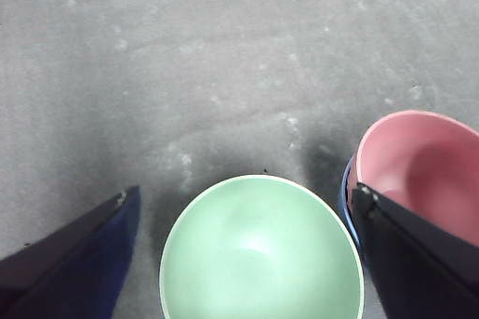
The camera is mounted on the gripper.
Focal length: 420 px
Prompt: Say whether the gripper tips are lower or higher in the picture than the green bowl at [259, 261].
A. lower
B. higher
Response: B.

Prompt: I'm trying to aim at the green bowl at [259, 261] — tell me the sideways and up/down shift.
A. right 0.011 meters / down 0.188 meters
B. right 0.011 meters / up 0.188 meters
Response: A.

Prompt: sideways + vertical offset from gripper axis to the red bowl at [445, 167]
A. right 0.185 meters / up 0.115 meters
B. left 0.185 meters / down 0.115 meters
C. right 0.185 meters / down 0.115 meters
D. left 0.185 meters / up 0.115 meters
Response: C.

